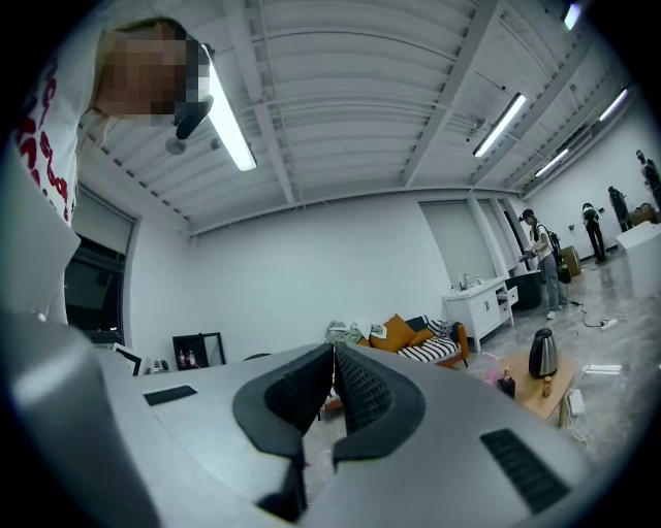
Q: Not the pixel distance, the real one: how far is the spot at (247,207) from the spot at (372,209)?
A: Straight line: 206.3 centimetres.
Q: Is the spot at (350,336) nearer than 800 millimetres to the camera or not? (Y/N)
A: N
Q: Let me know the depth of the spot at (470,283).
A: It's about 209.7 centimetres away.
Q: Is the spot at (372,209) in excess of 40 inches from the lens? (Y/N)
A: Y
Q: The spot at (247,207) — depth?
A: It's about 223.9 centimetres away.
